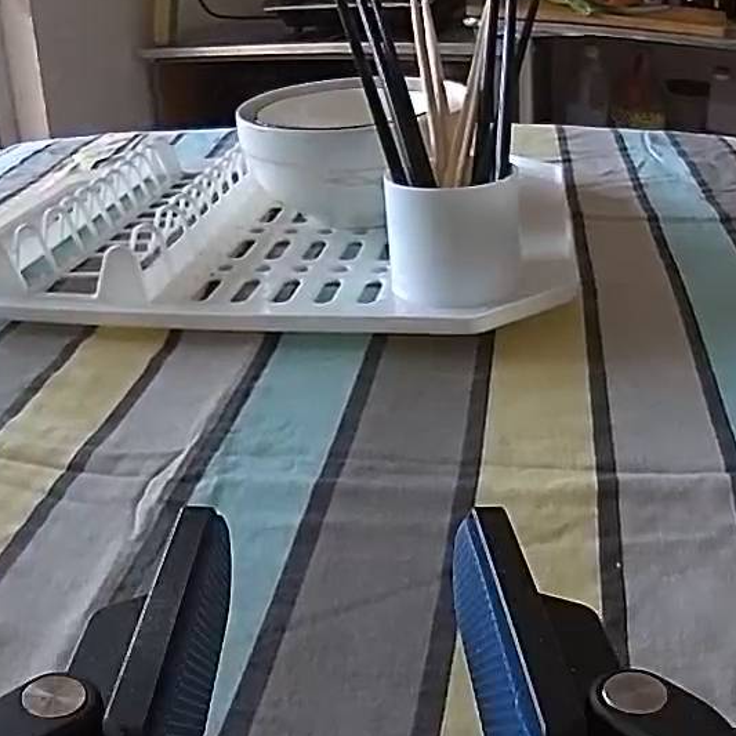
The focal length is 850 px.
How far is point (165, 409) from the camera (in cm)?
36.6
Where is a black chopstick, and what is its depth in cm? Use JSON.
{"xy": [398, 169], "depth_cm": 42.7}
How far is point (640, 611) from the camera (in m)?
0.24
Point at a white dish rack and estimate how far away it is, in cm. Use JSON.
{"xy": [53, 263], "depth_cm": 49.4}
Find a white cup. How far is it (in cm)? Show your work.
Location: (452, 238)
Edges: (388, 247), (521, 238)
Size in the image = sqrt((521 - 388)^2 + (247 - 238)^2) = 133 px
True size ≈ 6.5 cm
Depth = focal length * true size / size in the image = 850 * 6.5 / 133 = 41.5 cm
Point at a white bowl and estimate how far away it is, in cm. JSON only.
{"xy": [307, 138], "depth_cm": 48.2}
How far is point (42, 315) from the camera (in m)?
0.43
